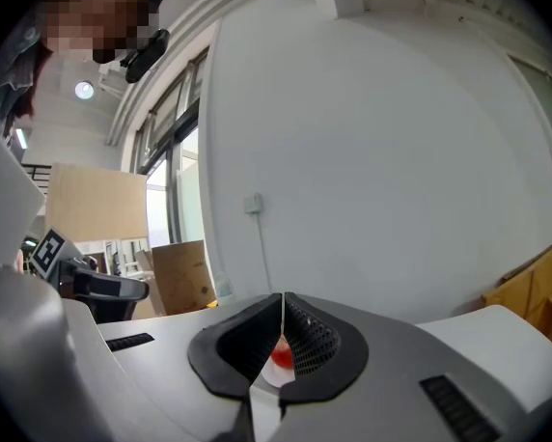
Along the viewing direction, how far away is the point at x=214, y=119, in metres? Digits only. 0.817
Which is nearer to the camera, would you say: the point at x=205, y=174 or the point at x=400, y=222? point at x=400, y=222
Depth of the point at x=413, y=243 from the viewer, in metres? Digits only. 0.387
Depth estimate for the point at x=274, y=219, please. In metres, please. Digits only. 0.632
Range to the point at x=363, y=123, in metres? Digits only. 0.451
Estimate the distance from the camera to the point at x=314, y=217. In metres, please. Digits only. 0.554
